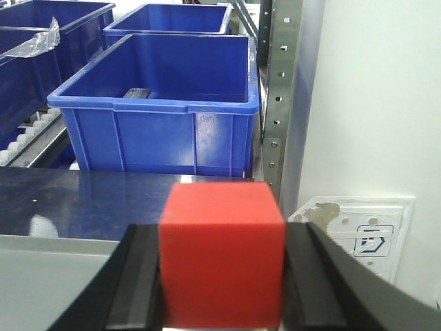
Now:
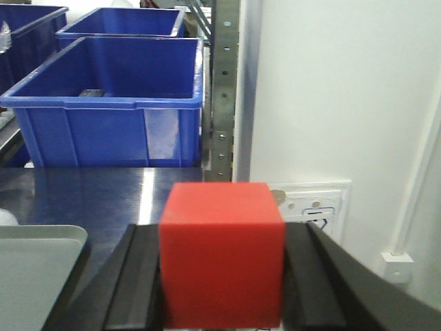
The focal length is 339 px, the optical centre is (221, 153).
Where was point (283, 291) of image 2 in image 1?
on the gripper
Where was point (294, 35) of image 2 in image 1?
[361, 33]
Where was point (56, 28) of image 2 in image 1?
[103, 25]
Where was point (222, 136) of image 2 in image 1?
[274, 142]
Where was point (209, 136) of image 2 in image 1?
[260, 142]
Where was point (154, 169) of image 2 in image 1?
[201, 178]
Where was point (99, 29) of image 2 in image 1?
[146, 25]
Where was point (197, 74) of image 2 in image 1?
[251, 76]
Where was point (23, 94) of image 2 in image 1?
[71, 94]
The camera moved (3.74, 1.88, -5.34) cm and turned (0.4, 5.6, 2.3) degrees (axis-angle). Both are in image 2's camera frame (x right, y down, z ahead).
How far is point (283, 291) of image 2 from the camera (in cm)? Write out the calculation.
In image 1: it moves with the camera, so can't triangulate
Estimated depth ~ 9.2 cm
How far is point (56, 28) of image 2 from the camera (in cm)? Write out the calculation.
In image 1: (103, 25)
Lens distortion: small
Corrected for the turn = (103, 25) rotated by (-0.4, -5.6, -2.3) degrees = (60, 28)
Parallax in x = 60 - 56 = 4 px, too small to triangulate
Estimated depth ~ 118.1 cm
